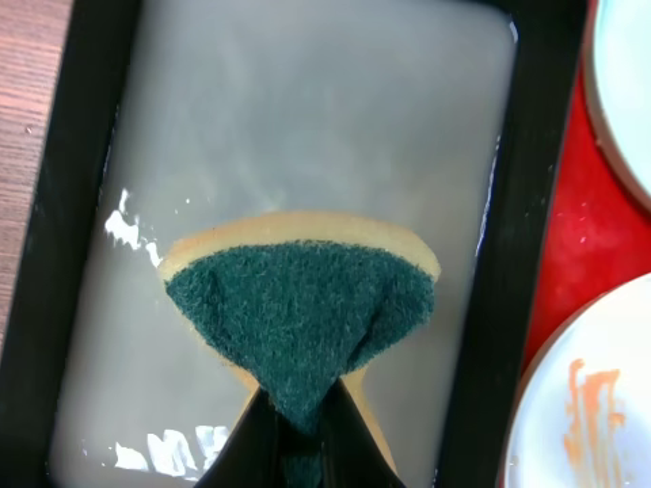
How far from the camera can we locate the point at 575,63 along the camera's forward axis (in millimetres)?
171

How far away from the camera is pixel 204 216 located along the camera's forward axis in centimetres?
19.5

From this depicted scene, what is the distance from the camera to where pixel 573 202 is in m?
0.209

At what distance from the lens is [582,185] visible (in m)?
0.210

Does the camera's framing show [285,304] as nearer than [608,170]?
Yes

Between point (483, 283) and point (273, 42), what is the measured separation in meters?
0.143

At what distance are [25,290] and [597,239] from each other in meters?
0.243

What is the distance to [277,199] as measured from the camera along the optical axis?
198 mm

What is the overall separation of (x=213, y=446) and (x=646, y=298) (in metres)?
0.209

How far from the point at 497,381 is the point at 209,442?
0.414 ft

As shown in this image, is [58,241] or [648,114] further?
[648,114]

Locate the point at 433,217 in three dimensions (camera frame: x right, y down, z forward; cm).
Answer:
(4.9, -1.2, 20.3)

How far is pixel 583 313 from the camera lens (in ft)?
0.659

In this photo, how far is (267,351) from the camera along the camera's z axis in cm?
9.2

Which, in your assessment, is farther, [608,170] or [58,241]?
[608,170]

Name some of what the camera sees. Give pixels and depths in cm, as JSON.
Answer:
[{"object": "green-and-yellow sponge", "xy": [297, 305], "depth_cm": 9.6}]

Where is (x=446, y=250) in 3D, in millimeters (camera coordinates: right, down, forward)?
(55, 3, 203)

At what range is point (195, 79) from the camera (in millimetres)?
196
